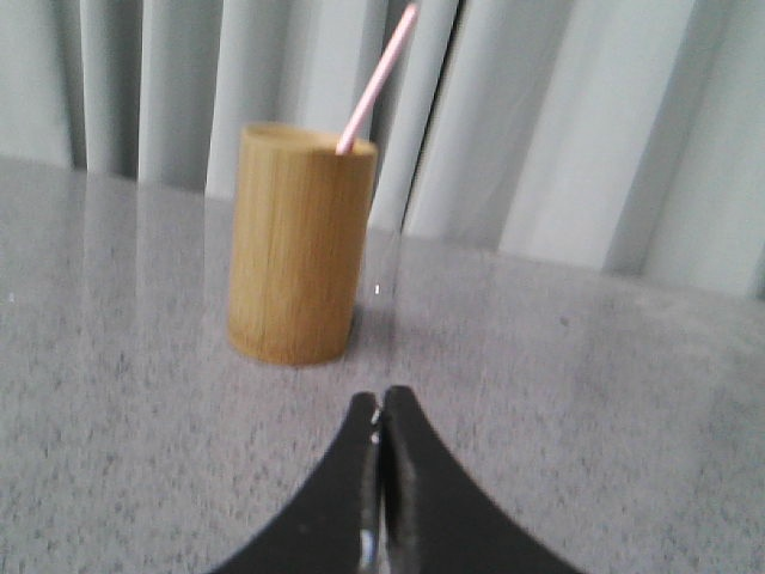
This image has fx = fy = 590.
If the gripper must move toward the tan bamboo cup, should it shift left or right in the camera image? Left
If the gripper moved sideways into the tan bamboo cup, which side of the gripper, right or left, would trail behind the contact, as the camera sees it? Right
